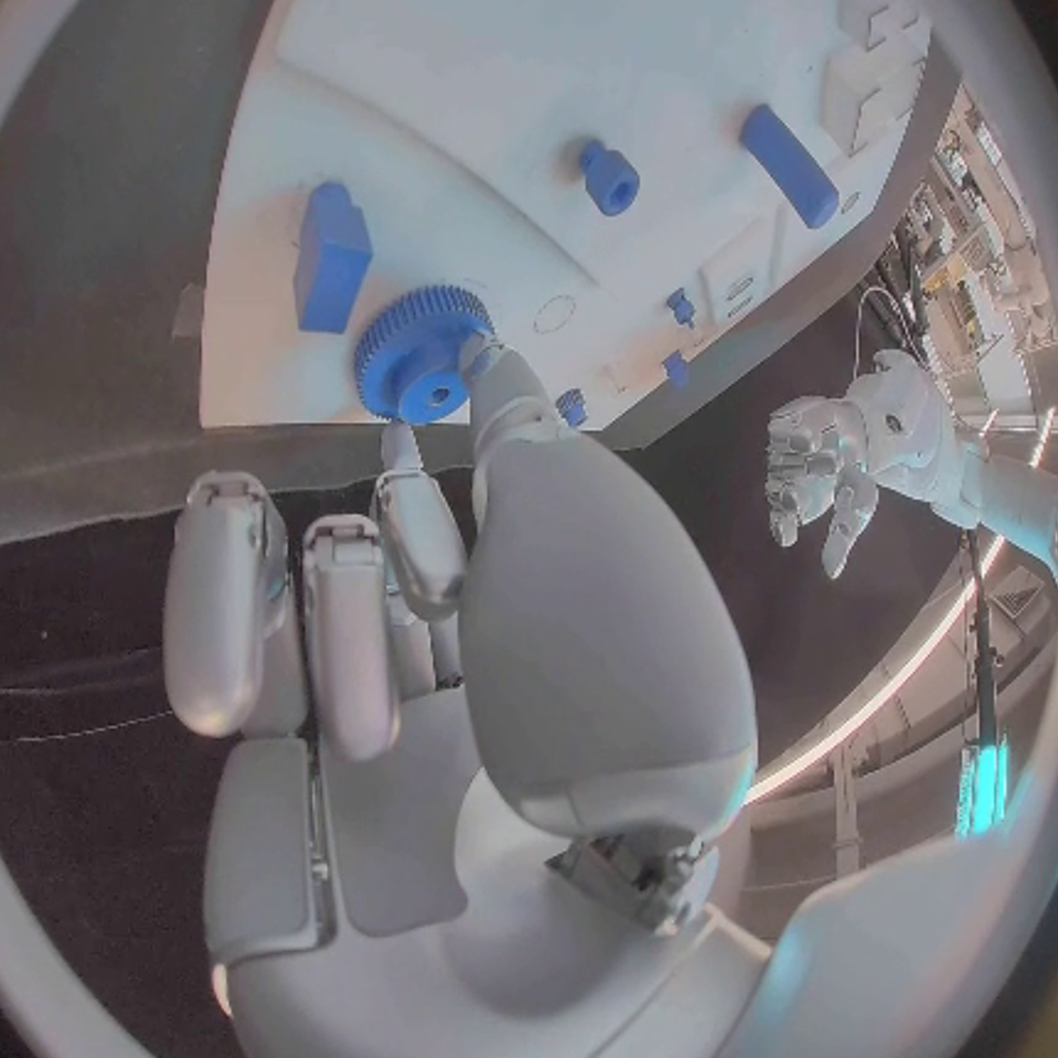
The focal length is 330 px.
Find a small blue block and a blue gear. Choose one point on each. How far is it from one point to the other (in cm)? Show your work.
Small blue block: pixel (330, 257), depth ≈ 5.7 cm
Blue gear: pixel (424, 353), depth ≈ 11.6 cm
Gap in the image plane ≈ 0.9 cm
Depth gap = 11.6 − 5.7 = 5.9 cm
Total distance = √(gap in the image plane² + depth gap²) = √(0.9² + 5.9²) = 6.0 cm
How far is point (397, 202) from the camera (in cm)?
7.7
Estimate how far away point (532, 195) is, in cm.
7.8
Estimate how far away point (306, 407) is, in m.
0.129
